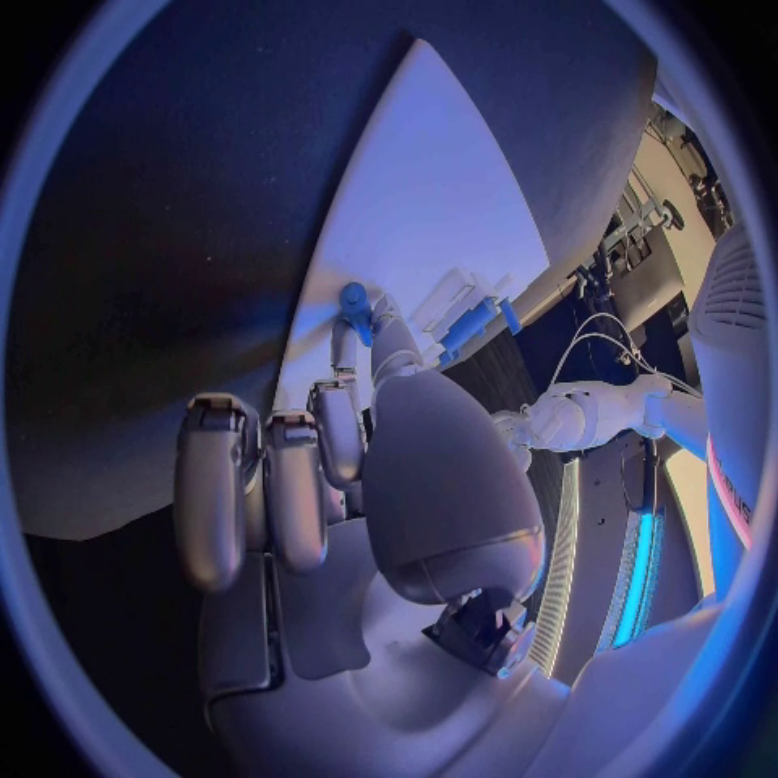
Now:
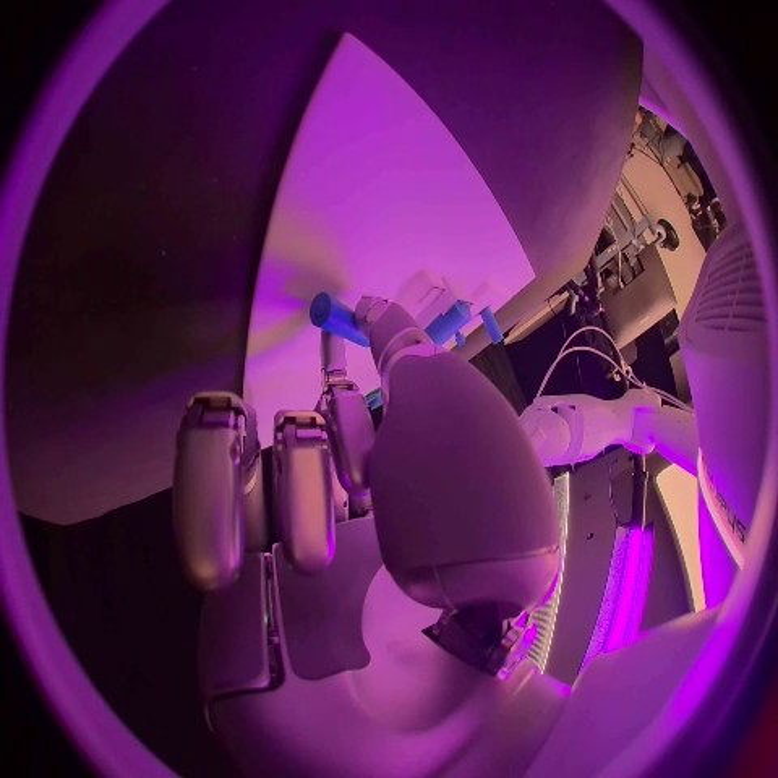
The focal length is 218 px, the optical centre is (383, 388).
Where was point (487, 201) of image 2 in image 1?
[515, 202]
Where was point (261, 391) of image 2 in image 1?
[295, 393]
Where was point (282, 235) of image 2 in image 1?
[335, 240]
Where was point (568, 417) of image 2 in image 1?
[582, 403]
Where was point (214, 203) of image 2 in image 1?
[268, 206]
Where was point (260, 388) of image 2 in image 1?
[293, 390]
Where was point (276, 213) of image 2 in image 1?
[332, 217]
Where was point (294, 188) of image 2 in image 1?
[352, 194]
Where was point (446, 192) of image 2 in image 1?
[483, 196]
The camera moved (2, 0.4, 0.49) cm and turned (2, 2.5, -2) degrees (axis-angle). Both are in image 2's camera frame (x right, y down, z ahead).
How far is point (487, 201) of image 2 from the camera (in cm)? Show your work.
Same point in image 1: (515, 202)
Lens distortion: too large to triangulate
Depth by eye ≈ 10.9 cm
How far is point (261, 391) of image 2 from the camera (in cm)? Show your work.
Same point in image 1: (295, 393)
Lens distortion: too large to triangulate
Depth by eye ≈ 16.9 cm
